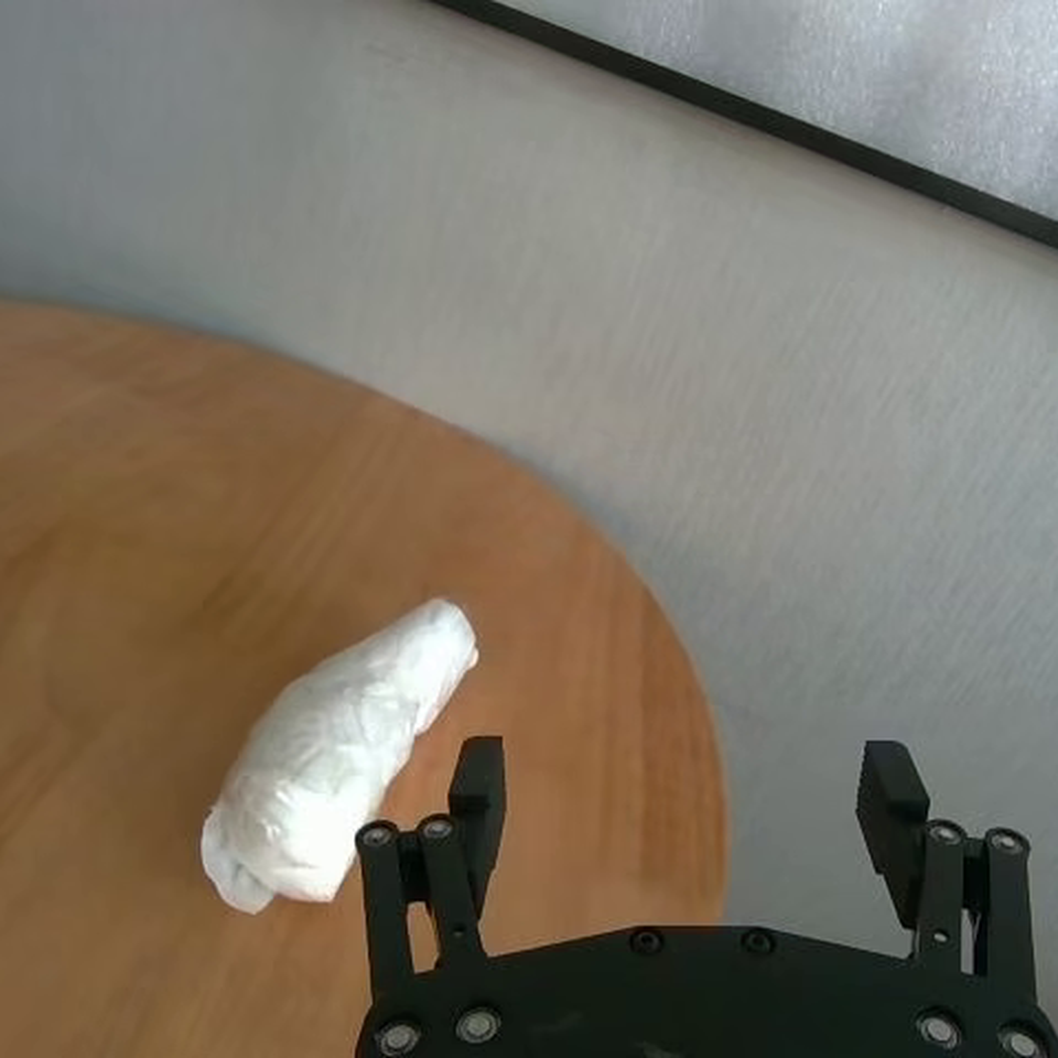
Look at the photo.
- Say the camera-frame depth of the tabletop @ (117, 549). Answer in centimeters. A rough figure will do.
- Around 38 cm
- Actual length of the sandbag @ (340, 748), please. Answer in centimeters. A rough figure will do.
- Around 12 cm
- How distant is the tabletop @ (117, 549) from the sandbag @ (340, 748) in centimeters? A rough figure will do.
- Around 18 cm
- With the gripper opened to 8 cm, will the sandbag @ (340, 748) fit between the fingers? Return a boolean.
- True
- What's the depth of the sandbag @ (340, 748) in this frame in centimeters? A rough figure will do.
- Around 27 cm
